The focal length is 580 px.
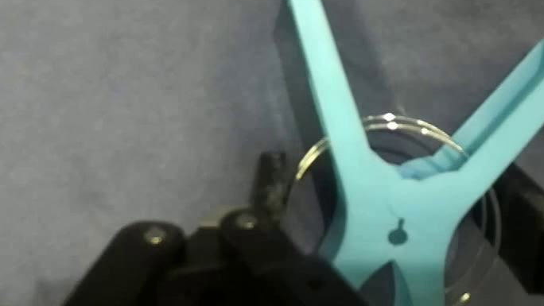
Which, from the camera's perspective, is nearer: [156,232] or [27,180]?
[156,232]

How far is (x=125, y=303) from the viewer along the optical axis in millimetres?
99

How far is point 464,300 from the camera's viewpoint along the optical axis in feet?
0.598

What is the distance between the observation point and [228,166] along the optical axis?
17.6 cm

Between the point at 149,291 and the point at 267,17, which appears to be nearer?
the point at 149,291

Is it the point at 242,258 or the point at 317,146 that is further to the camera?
the point at 317,146

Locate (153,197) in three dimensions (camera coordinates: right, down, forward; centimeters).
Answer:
(-3.6, 1.3, 17.8)

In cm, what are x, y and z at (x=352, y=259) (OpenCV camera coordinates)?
(2.1, 2.8, 15.5)

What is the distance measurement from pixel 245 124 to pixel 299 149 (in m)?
0.018

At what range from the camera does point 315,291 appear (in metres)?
0.095

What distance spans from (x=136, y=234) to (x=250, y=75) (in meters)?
0.070

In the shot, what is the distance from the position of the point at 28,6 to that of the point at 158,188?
66 millimetres

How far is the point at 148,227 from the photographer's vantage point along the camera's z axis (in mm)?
118

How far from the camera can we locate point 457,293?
0.184 m

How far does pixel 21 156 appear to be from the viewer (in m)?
0.176

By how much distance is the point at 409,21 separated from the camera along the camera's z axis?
0.167m

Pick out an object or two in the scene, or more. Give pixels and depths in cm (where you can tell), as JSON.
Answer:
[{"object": "light-blue plastic spring clamp", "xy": [386, 200], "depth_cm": 15.2}, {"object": "silver wire spring", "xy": [416, 125]}]

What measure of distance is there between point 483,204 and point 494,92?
0.104 ft
